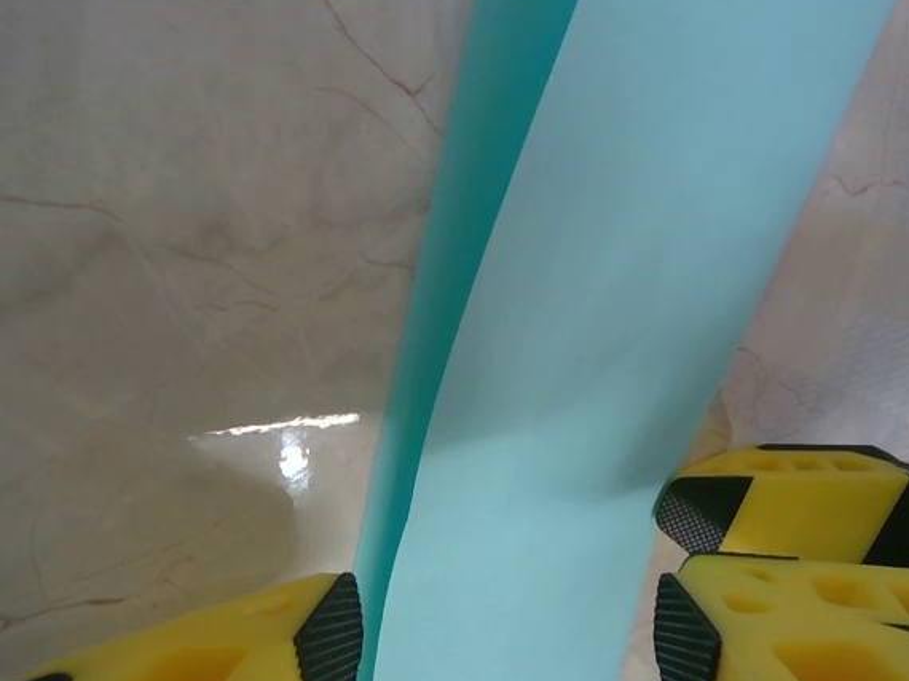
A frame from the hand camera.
Input: How far do you have to raise or lower the gripper, in its own frame, to point straight at the turquoise paper sheet at pixel (692, 102) in centimetres? Reply in plain English.
Output: Target offset 6.6 cm up.
Input: Along the line the hand is pointing, how far ahead of the fingertips does the turquoise paper sheet at pixel (692, 102) lie in centimetres? Reply in plain English.
Output: Still 5.7 cm.
Input: Lateral shift needed to align the end effector with the turquoise paper sheet at pixel (692, 102) in centimetres? Reply in plain English.
Output: Best guess: 3.5 cm right.
